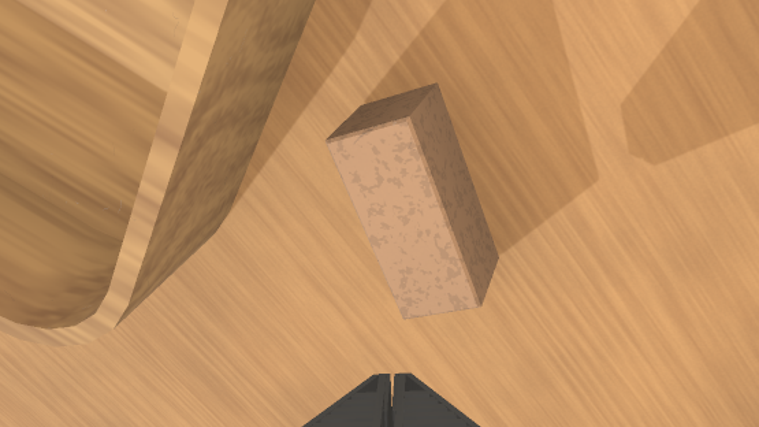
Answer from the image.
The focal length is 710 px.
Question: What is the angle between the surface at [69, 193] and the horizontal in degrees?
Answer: 0

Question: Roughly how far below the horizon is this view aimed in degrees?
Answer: 57

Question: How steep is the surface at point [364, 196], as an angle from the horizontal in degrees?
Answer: 0

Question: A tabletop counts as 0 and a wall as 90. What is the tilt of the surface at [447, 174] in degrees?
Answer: 90

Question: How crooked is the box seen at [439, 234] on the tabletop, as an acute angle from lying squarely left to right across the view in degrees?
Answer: 67

